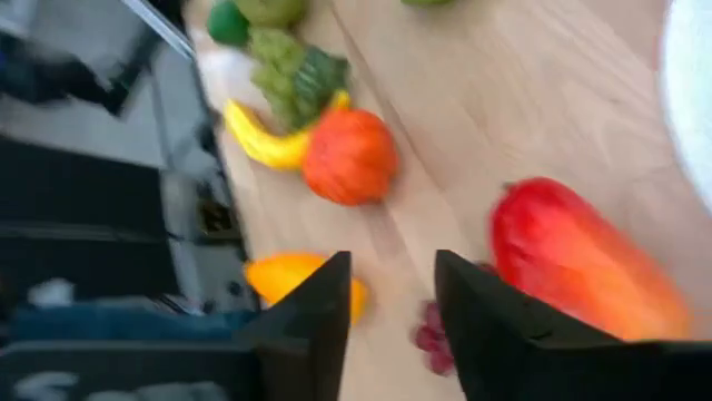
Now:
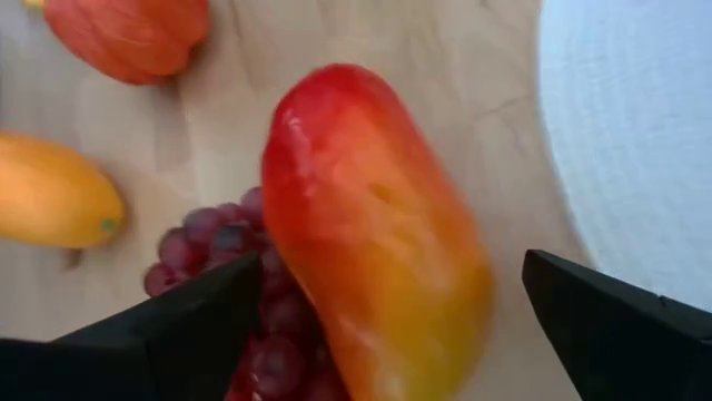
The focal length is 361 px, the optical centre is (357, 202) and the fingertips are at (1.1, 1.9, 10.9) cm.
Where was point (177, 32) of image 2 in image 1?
[387, 170]
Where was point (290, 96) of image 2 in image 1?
[501, 208]
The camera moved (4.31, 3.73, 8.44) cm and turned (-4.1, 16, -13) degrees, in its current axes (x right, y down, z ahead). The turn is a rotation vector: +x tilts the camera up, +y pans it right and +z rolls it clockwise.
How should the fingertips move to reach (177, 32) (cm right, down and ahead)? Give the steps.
Same point in image 1: (387, 170)
Lens distortion: small
Without the rotation = (387, 170) rotated by (4.1, -16, 13) degrees = (296, 139)
Shift in x = 296 − 177 = 119 px
Pixels from centre = 296 − 357 = -61 px
Depth = (focal length × move right − pixels from centre × move ahead) / shift = (361 × 4.31 − (-61) × 8.44) / 119 = (1555.91 − (-514.84)) / 119 = 2070.75 / 119 = 17.4 cm
Right of the camera = (x − centre x) × depth / focal length = (177 − 357) × 17.4 / 361 = -8.7 cm
Down from the camera = (y − centre y) × depth / focal length = (32 − 202) × 17.4 / 361 = -8.2 cm
From the fingertips = (right, down, depth) − fingertips = (-8.7, -8.2, 17.4) − (1.1, 1.9, 10.9) = (-9.8, -10.1, 6.5) cm
Between the fingers? no
